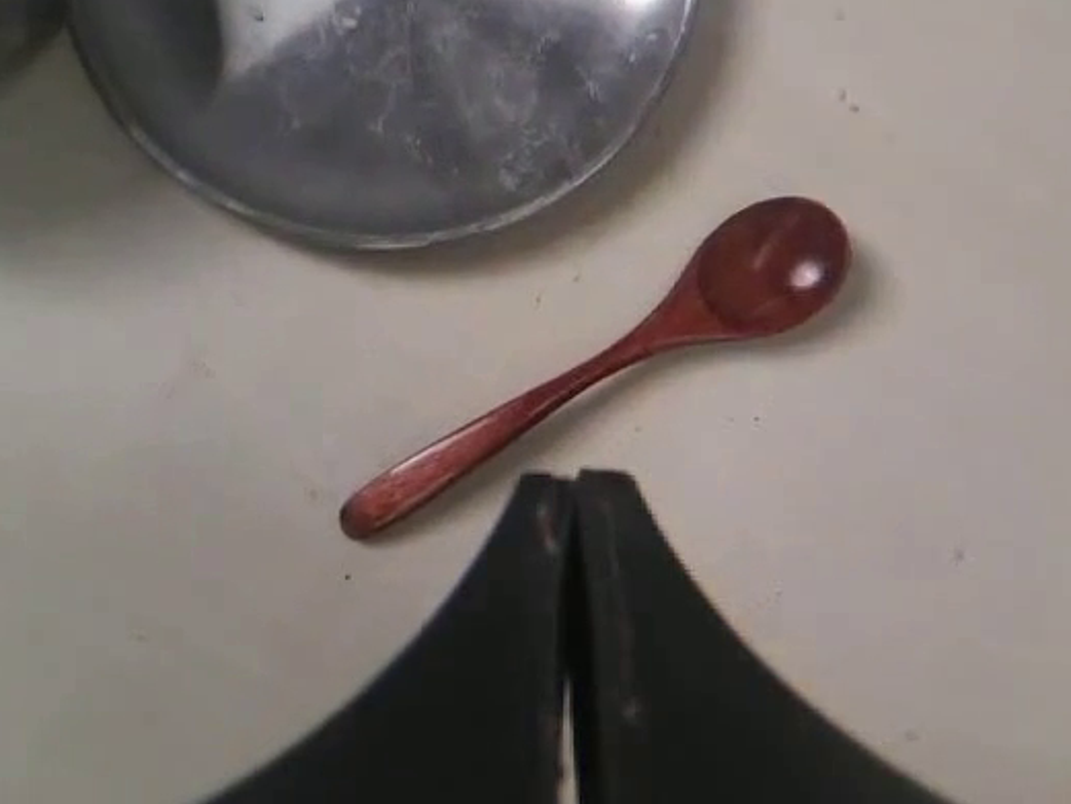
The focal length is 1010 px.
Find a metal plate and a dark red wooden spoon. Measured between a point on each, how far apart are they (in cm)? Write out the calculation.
Metal plate: pixel (387, 33), depth ≈ 33.3 cm
Dark red wooden spoon: pixel (771, 266), depth ≈ 31.2 cm
Offset in the image plane ≈ 14.4 cm
Depth offset = 33.3 - 31.2 = 2.1 cm
Distance = √(offset in the image plane² + depth offset²) = √(14.4² + 2.1²) = 14.6 cm
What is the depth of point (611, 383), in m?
0.32
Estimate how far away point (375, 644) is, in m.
0.30
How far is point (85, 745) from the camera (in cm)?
29.1
